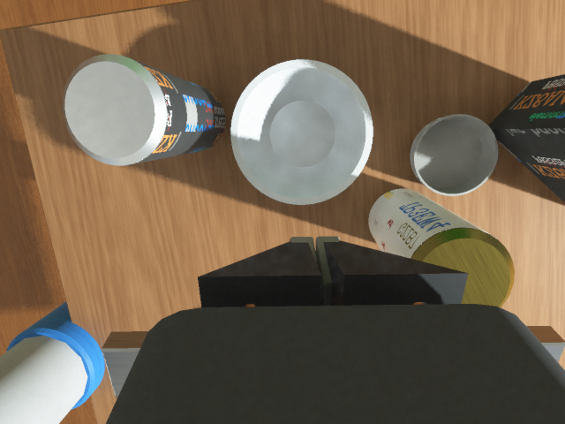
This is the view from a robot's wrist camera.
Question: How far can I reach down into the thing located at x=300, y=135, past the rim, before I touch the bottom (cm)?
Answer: 4.4 cm

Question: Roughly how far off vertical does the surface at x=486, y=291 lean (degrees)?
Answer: 90 deg

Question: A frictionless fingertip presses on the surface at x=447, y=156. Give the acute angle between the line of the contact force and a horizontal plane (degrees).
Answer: 90 deg

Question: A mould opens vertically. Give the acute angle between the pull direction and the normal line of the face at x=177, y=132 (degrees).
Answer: 90 deg

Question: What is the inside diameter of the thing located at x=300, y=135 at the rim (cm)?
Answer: 8.9 cm

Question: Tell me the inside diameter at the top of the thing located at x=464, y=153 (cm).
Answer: 5.7 cm

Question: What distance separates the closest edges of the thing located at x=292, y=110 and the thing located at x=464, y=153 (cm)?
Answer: 4.0 cm

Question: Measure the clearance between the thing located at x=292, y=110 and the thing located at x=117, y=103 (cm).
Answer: 1.5 cm

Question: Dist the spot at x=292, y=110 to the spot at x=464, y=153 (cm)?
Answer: 14.0 cm

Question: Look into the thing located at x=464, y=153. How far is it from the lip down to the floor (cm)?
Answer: 1.9 cm

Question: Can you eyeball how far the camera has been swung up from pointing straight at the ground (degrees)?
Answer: 13 deg

